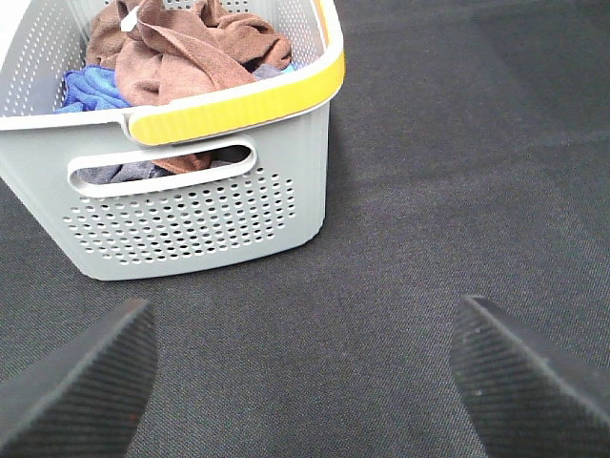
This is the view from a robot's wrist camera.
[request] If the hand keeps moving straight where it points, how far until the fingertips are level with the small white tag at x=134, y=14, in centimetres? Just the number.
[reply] 36
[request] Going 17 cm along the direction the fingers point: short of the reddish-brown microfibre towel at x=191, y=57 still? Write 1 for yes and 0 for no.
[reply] 1
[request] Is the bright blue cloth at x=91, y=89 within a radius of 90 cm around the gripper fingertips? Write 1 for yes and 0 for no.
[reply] 1
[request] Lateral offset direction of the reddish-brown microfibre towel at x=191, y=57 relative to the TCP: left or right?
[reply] left
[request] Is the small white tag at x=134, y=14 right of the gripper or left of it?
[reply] left
